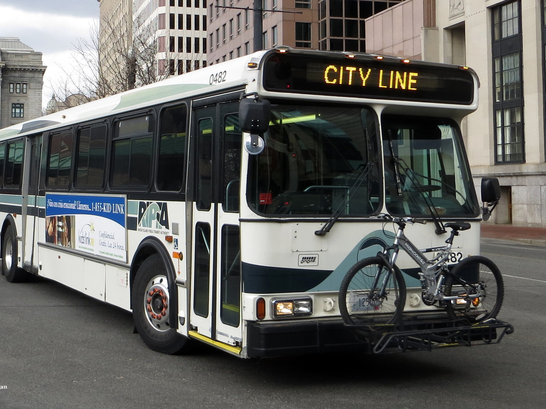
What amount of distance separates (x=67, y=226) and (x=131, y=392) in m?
4.69

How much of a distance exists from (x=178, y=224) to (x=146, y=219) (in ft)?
2.66

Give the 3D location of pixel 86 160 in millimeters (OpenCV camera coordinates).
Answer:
(-2376, -560, 9618)

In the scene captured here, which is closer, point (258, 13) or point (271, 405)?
point (271, 405)

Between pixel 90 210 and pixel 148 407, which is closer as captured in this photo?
pixel 148 407

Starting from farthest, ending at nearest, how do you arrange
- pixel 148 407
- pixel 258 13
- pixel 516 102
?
pixel 516 102 > pixel 258 13 > pixel 148 407

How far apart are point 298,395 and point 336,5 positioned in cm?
5682

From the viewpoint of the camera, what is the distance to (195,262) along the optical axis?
679cm

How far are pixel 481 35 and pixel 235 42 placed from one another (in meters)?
38.4

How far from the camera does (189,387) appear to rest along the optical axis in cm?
622

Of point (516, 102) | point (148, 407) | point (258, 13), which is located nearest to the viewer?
point (148, 407)

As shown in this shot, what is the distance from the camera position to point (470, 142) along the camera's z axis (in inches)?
1595

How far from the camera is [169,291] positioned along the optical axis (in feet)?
23.6

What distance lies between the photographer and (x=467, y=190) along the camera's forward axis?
680 centimetres

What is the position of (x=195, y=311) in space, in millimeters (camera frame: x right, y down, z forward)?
(-688, 959, 6759)

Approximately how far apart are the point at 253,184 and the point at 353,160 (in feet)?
2.87

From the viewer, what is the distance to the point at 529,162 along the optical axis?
120 ft

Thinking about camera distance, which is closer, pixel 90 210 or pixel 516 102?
pixel 90 210

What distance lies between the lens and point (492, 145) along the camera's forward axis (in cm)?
3912

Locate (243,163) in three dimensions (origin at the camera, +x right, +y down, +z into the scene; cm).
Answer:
(-23, -33, 603)

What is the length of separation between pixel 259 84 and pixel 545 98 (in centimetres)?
3270

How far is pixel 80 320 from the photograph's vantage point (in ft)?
30.9

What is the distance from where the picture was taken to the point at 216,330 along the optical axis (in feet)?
21.1
